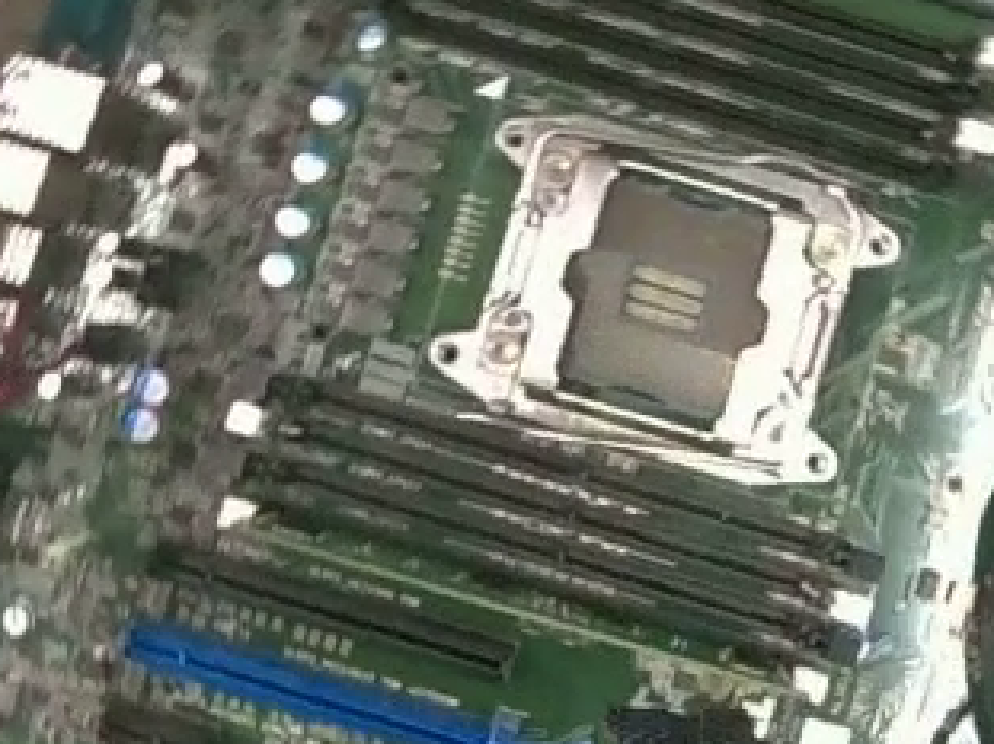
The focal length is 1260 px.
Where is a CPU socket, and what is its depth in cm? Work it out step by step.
Position in the image: (669, 282)
Edge pixels: (500, 248), (828, 343)
Size in the image = sqrt((828 - 500)^2 + (343 - 248)^2) = 341 px
Real size: about 8.3 cm
Distance = focal length * real size / size in the image = 1260 * 8.3 / 341 = 30.7 cm
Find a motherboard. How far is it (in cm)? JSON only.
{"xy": [554, 324], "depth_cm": 30.3}
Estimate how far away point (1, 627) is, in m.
0.307
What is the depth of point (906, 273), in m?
0.311
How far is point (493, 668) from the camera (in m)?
0.298
